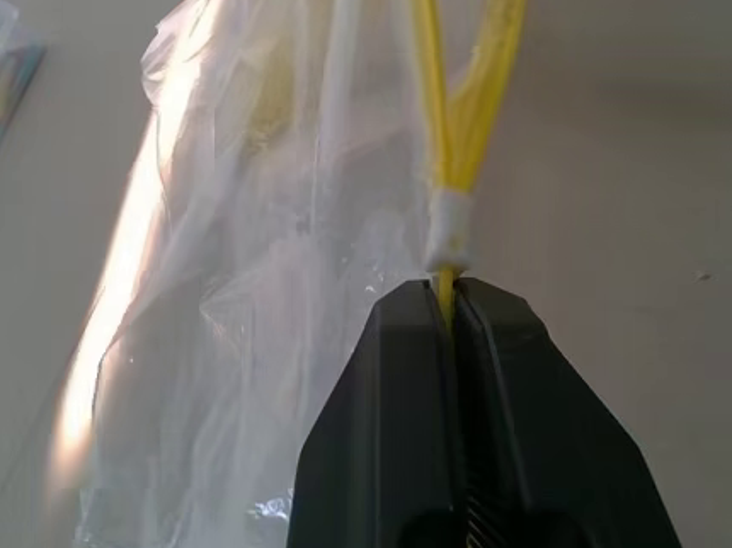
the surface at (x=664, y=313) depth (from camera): 12.7 cm
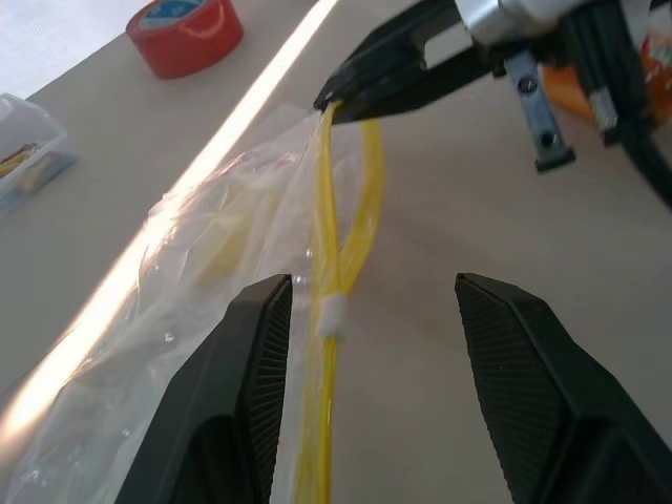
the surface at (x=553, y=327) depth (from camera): 7.0 cm
